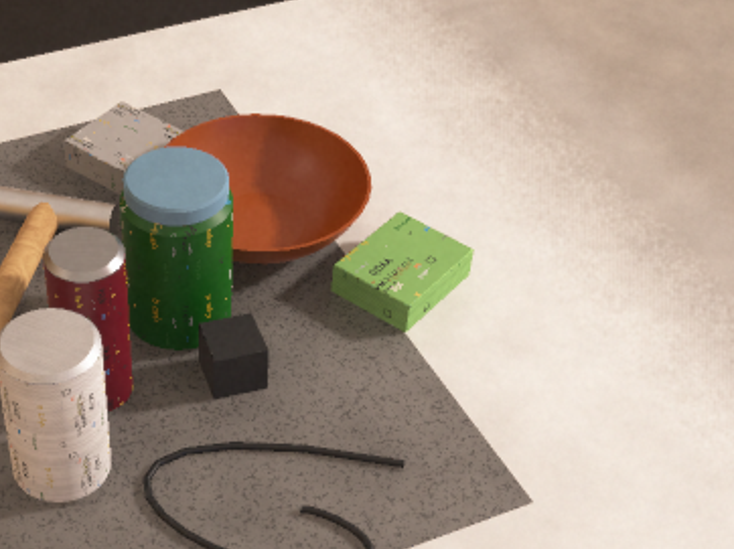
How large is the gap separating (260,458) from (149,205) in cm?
18.8

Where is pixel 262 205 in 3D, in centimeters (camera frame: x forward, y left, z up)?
(111.4, 8.6, 5.7)

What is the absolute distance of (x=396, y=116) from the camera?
122.9 cm

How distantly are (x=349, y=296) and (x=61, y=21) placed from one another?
161.0 cm

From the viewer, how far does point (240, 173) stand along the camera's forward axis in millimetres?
1132

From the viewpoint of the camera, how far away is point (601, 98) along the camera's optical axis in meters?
1.27

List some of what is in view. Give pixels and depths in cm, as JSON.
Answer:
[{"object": "can", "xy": [94, 296], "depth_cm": 85.5}, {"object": "cube", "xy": [234, 355], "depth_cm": 93.3}, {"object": "bowl", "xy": [284, 183], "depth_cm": 113.2}]

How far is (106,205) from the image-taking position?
3.489 feet

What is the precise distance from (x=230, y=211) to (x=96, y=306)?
12.4cm

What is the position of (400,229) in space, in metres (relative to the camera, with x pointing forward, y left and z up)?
(1.066, -0.026, 0.035)

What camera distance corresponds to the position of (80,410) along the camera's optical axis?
819 millimetres

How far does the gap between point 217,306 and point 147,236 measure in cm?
8.8

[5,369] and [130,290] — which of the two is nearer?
[5,369]

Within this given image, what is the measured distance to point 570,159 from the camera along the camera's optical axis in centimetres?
120.1

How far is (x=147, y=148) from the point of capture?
44.07 inches

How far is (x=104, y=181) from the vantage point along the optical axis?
111.8cm
